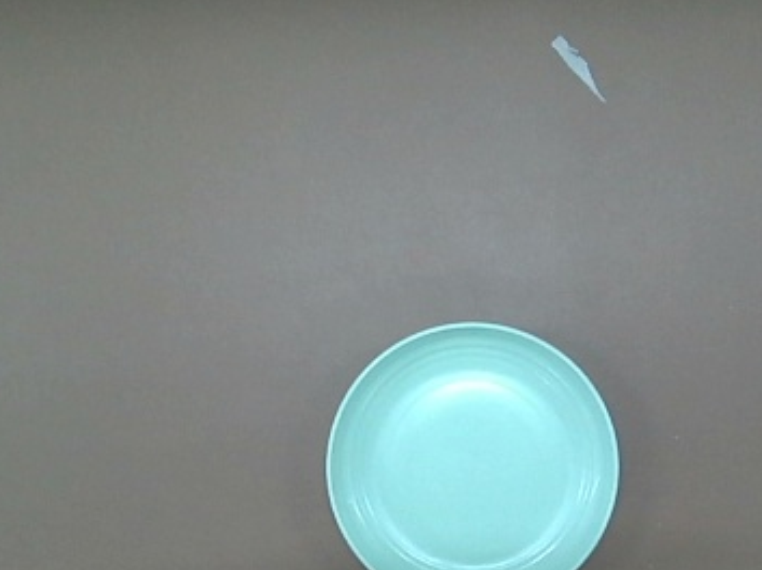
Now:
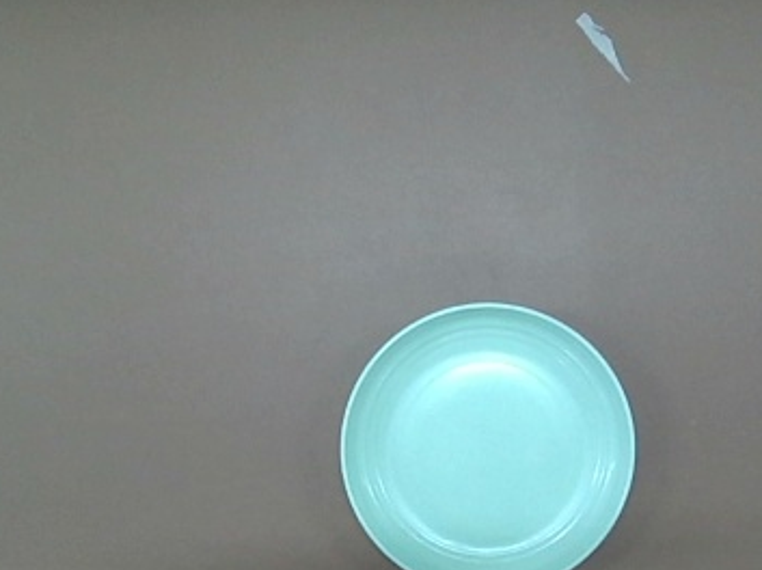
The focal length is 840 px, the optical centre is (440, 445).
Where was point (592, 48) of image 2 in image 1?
[568, 70]
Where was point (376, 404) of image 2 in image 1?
[361, 425]
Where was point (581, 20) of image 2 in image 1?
[556, 43]
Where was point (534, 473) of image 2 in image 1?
[519, 490]
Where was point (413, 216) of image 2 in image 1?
[394, 239]
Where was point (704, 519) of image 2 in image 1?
[690, 532]
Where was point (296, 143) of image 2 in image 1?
[278, 169]
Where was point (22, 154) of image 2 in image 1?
[9, 184]
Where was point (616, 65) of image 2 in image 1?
[592, 86]
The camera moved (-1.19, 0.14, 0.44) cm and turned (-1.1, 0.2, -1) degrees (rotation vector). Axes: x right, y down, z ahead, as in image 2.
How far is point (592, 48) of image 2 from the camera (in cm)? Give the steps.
Same point in image 1: (568, 70)
Lens distortion: small
With the camera's turn undone = (568, 70) rotated by (1.1, -0.2, 1) degrees = (573, 53)
Disparity in x = 573 - 592 = -19 px
Pixels from centre = 573 - 440 = 133 px
Depth = (focal length * move right - pixels from centre * move ahead) / disparity = (840 * (-1.19) - 133 * 0.44) / (-19) = (-999.6 - 58.52) / (-19) = -1058.12 / (-19) = 55.7 cm
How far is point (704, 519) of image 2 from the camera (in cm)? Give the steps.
Same point in image 1: (690, 532)
Lens distortion: small
With the camera's turn undone = (690, 532) rotated by (1.1, -0.2, 1) degrees = (685, 520)
Disparity in x = 685 - 704 = -19 px
Pixels from centre = 685 - 440 = 245 px
Depth = (focal length * move right - pixels from centre * move ahead) / disparity = (840 * (-1.19) - 245 * 0.44) / (-19) = (-999.6 - 107.8) / (-19) = -1107.4 / (-19) = 58.3 cm
